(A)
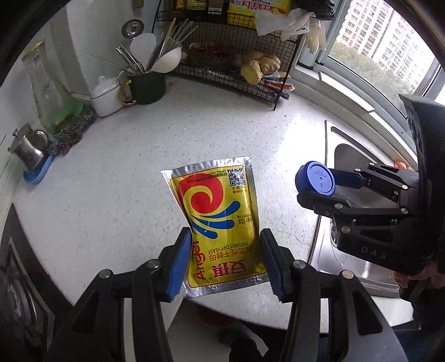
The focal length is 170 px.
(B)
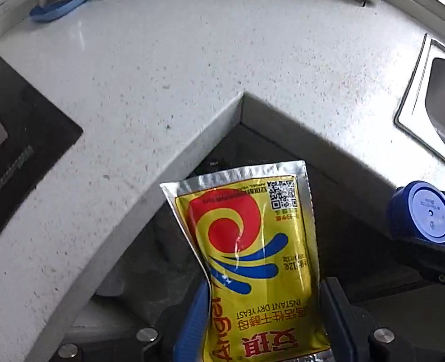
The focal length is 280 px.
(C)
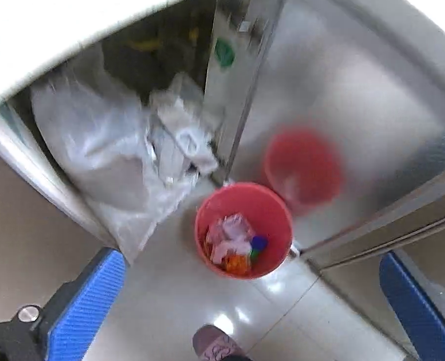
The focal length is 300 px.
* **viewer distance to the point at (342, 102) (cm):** 34.7
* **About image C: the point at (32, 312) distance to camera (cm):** 6.9
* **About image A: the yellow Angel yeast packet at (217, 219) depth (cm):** 10.8
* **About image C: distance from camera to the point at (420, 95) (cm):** 24.3
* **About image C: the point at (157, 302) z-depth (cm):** 78.2
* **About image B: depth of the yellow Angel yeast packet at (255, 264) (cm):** 10.6
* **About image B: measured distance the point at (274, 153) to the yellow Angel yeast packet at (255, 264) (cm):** 22.8
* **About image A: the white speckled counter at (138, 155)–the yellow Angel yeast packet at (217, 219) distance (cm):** 22.9
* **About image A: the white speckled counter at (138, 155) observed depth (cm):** 26.7
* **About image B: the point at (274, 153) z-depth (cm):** 31.9
